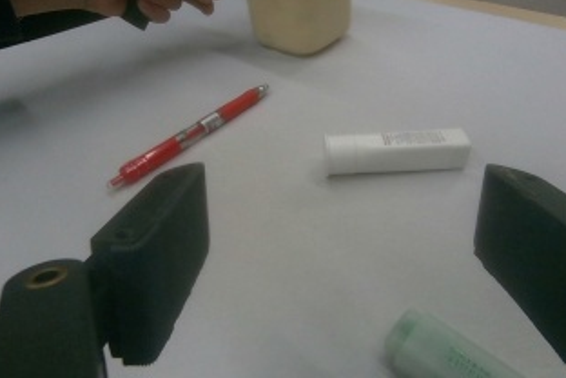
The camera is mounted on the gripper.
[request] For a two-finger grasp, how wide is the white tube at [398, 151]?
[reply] About 0.024 m.
